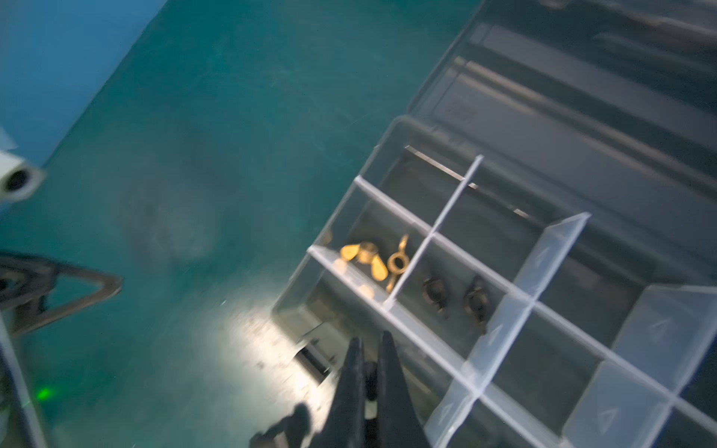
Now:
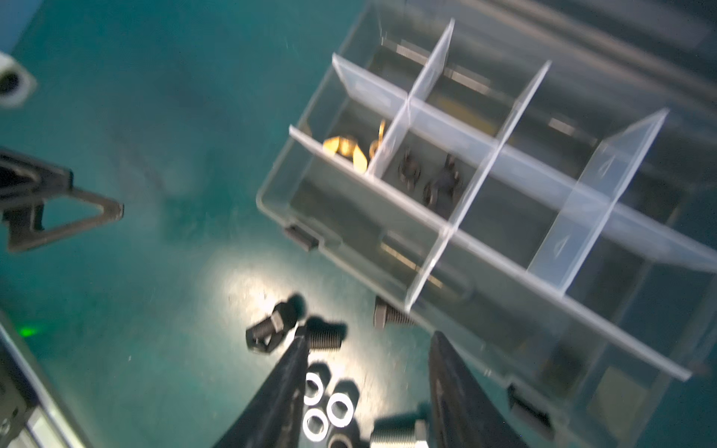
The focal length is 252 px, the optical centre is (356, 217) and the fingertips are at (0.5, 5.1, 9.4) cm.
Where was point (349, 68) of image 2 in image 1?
[371, 189]
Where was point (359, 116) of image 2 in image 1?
[381, 219]
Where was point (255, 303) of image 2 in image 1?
[261, 410]
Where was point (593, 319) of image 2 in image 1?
out of view
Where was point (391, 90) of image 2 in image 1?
[413, 219]
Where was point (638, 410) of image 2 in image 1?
out of view
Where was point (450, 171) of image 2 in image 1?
[478, 294]
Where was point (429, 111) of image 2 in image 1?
[454, 248]
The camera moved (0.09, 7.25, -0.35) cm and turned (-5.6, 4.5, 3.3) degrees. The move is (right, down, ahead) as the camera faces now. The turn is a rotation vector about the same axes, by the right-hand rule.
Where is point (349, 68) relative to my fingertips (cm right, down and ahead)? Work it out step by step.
Same point in image 1: (371, 189)
Lens distortion: small, but non-square pixels can throw off triangulation
Estimated depth ≈ 20.0 cm
Right of the camera ≈ -0.5 cm
Down from the camera ≈ -11.0 cm
From the fingertips = (right, down, depth) − fingertips = (-0.5, -11.0, 20.0) − (0.5, 5.1, 9.4) = (-1.0, -16.1, 10.6) cm
Is that point where the fingertips would close? no
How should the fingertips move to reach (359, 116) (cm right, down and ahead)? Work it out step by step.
Same point in image 1: (381, 219)
Lens distortion: small, but non-square pixels can throw off triangulation
Estimated depth ≈ 25.1 cm
Right of the camera ≈ 0.3 cm
Down from the camera ≈ -9.4 cm
From the fingertips = (right, down, depth) − fingertips = (0.3, -9.4, 25.1) − (0.5, 5.1, 9.4) = (-0.2, -14.5, 15.7) cm
Is that point where the fingertips would close? no
